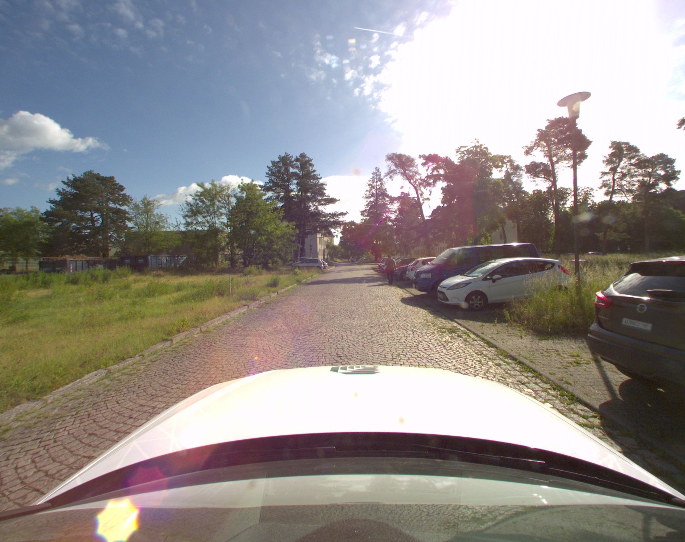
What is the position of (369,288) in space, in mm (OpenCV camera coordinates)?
(1344, 827, 14207)

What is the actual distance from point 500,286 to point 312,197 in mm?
50788

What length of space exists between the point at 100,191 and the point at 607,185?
313 ft

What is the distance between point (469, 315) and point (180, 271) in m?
28.1

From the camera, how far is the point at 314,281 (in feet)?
66.0

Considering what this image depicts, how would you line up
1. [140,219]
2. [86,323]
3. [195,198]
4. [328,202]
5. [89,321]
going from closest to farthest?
[86,323] < [89,321] < [195,198] < [328,202] < [140,219]

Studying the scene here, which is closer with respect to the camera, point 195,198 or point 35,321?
point 35,321

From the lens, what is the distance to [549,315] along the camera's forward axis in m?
6.21

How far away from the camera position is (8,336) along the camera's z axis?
6368 millimetres

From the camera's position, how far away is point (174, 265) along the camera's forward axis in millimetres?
30440

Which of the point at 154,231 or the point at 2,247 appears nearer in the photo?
the point at 154,231

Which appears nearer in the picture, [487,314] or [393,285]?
[487,314]

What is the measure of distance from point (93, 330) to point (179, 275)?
20830mm

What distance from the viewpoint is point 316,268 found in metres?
32.5

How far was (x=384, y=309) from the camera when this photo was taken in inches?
348

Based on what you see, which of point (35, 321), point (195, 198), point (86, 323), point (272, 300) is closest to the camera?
point (86, 323)

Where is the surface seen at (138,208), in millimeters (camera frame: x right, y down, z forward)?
(-41793, -12724, 60764)

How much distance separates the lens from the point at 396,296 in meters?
11.8

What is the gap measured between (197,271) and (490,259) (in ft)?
92.0

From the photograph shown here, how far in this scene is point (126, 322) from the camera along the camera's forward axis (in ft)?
24.6

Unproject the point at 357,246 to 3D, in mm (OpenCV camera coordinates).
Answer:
(4064, -6256, 75797)

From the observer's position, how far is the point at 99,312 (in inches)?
342

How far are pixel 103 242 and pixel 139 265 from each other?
155ft
